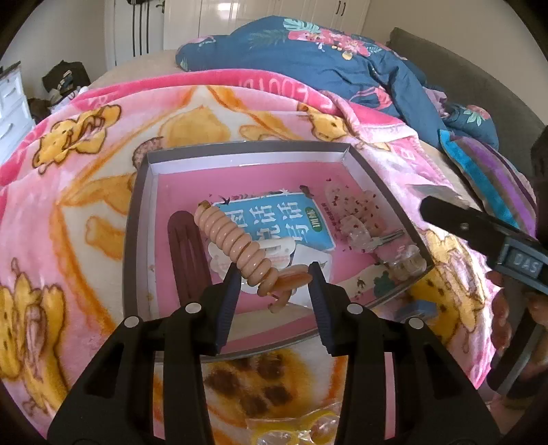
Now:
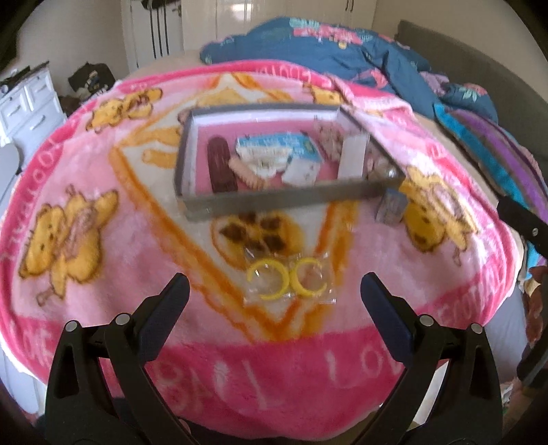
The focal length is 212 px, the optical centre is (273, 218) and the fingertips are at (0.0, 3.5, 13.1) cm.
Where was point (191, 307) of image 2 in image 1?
out of view
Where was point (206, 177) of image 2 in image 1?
[171, 284]
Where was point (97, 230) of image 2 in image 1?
[53, 353]
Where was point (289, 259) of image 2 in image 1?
[299, 421]
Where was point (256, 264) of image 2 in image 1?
[260, 433]
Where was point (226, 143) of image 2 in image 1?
[196, 217]
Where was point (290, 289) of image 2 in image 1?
out of view
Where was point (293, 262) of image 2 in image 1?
[304, 424]
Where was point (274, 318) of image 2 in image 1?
out of view
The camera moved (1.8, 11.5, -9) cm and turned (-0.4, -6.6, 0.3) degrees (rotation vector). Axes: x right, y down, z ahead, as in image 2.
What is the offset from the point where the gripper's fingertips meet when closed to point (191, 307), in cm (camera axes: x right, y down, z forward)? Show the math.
In image 1: out of view, so can't triangulate
Depth by eye ≈ 16.6 cm
Right of the camera ≈ -7.3 cm
Down from the camera ≈ 7.9 cm
Offset = (right, down, depth) - fingertips = (-7.3, 7.9, 16.6) - (0.0, 3.5, 13.1) = (-7.3, 4.4, 3.5) cm
If I closed now, would that point be between the fingertips? no
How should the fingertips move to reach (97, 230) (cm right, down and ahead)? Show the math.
In image 1: (53, 353)
Lens distortion: too large to triangulate
Depth by eye ≈ 19.4 cm
Right of the camera ≈ -21.9 cm
Down from the camera ≈ 1.6 cm
Offset = (right, down, depth) - fingertips = (-21.9, 1.6, 19.4) - (0.0, 3.5, 13.1) = (-21.9, -1.9, 6.3) cm
If I closed now, would that point be between the fingertips? no
